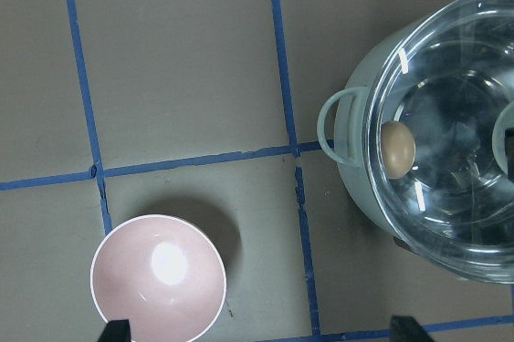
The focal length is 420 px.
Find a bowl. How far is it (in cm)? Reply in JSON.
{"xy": [158, 274], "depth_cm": 52.1}
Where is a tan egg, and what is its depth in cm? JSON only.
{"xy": [397, 139], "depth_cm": 41.9}
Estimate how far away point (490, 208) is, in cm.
44.6
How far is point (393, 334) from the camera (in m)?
0.142
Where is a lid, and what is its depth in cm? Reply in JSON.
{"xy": [445, 80], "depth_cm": 44.8}
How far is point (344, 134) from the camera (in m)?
0.411
